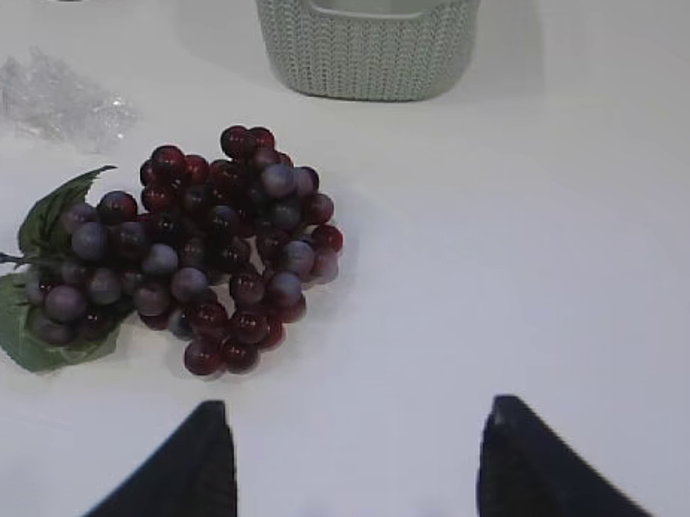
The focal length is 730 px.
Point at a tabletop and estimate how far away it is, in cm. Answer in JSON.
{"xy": [598, 203], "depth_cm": 46.0}
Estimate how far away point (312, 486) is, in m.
0.339
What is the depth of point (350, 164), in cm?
47.0
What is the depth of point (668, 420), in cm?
36.9
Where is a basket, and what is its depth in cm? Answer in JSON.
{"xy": [367, 26], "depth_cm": 44.9}
